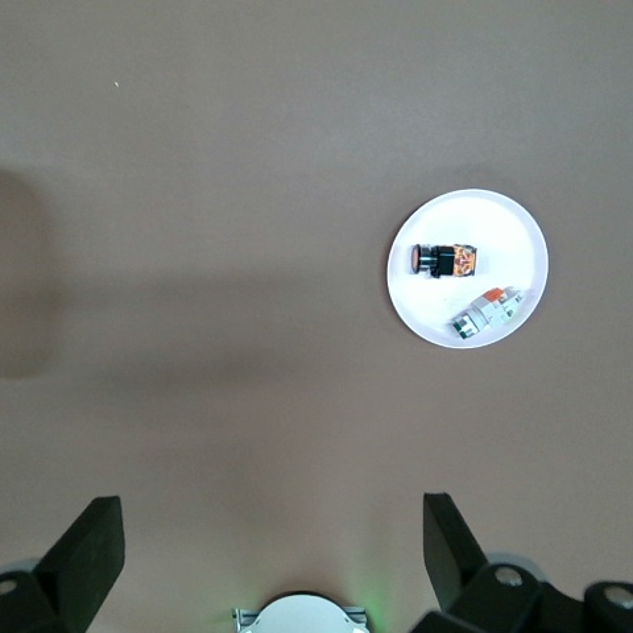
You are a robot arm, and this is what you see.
The z-distance from the camera to the white plate @ (480, 218) is 58.1 centimeters.
The estimated width of the white plate @ (480, 218) is 18.5 centimeters.
